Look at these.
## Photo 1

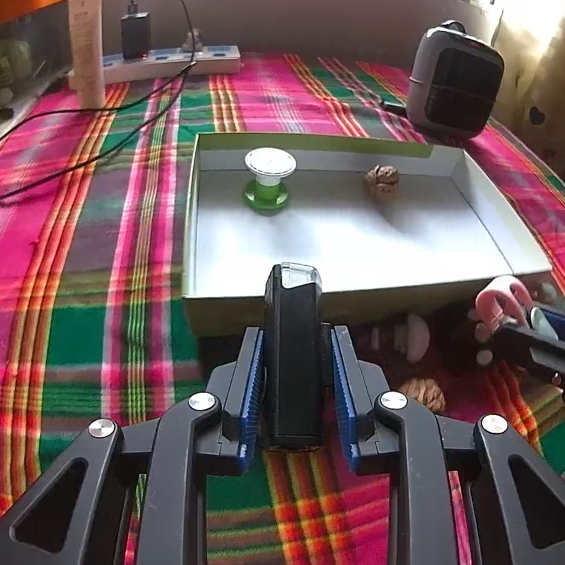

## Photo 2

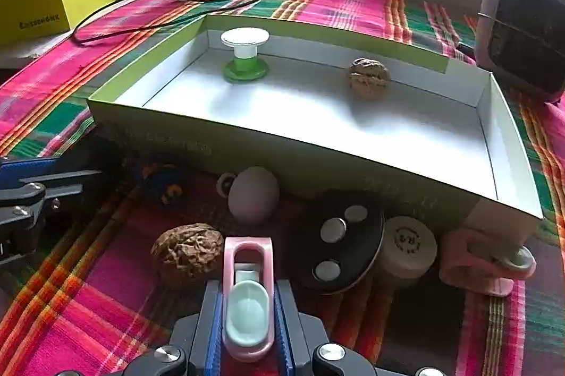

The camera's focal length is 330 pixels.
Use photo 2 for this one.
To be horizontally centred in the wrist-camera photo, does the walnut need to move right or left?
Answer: Right.
